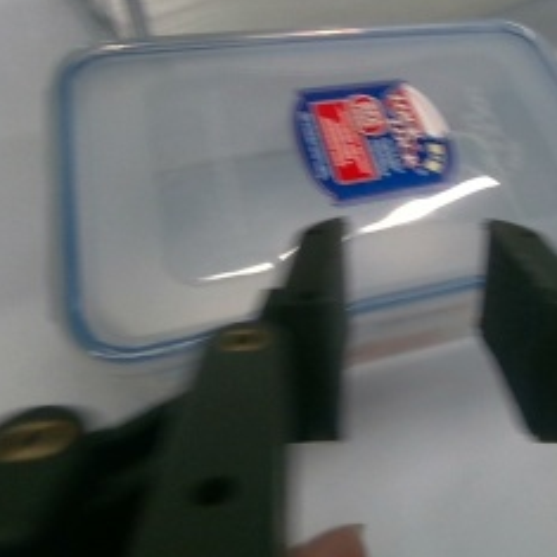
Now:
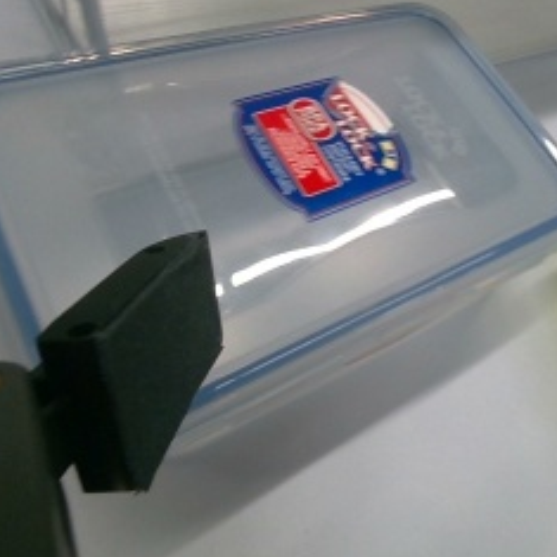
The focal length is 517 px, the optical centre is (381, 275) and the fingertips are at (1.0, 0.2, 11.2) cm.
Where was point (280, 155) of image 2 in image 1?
[325, 143]
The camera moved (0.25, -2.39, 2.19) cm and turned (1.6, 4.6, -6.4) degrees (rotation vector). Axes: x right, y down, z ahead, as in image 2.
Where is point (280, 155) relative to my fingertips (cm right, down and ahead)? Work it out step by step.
Match in image 1: (325, 143)
Lens distortion: small
Corrected for the turn = (325, 143) rotated by (-1.6, -4.6, 6.4) degrees = (298, 149)
Disparity in x = 298 − 280 = 18 px
Pixels from centre = 298 − 381 = -83 px
Depth = (focal length × move right − pixels from centre × move ahead) ÷ disparity = (517 × 0.25 − (-83) × 2.19) ÷ 18 = (129.25 − (-181.77)) ÷ 18 = 311.02 ÷ 18 = 17.3 cm
Right of the camera = (x − centre x) × depth ÷ focal length = (280 − 381) × 17.3 ÷ 517 = -3.4 cm
Down from the camera = (y − centre y) × depth ÷ focal length = (155 − 275) × 17.3 ÷ 517 = -4.0 cm
Offset = (right, down, depth) − fingertips = (-3.4, -4.0, 17.3) − (1.0, 0.2, 11.2) = (-4.4, -4.2, 6.1) cm
Between the fingers? no
